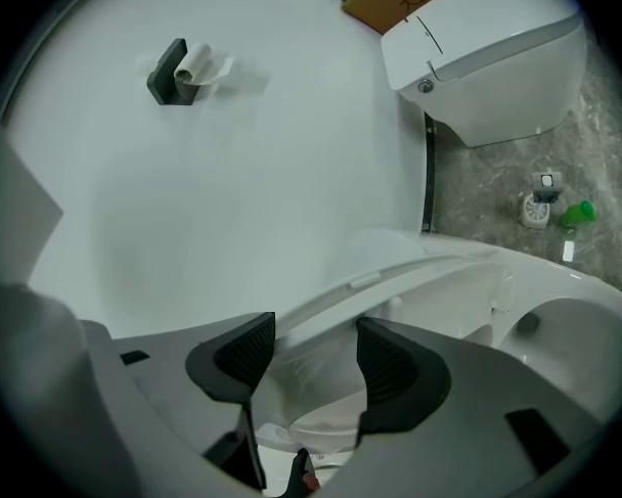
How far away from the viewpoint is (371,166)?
45.5 centimetres

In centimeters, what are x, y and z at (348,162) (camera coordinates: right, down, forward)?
(11.3, -26.3, 42.2)

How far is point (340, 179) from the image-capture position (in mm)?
423

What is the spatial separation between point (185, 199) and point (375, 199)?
54.7cm

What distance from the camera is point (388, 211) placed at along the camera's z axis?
515 millimetres

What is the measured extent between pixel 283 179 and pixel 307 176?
6.5 centimetres

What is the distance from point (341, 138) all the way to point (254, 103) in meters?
0.265

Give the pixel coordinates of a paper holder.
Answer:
(181, 71)

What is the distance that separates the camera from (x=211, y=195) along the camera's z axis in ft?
1.026

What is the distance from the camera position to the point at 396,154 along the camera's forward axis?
0.487 m

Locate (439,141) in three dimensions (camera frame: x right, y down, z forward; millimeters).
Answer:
(655, -542, 544)

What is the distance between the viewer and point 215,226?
1.081 ft

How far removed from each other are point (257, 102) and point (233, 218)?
312mm

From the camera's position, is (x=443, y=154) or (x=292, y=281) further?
(x=443, y=154)

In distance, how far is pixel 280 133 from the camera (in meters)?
0.338

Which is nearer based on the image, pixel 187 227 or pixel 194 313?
pixel 187 227

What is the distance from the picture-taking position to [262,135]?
12.73 inches

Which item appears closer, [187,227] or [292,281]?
[187,227]
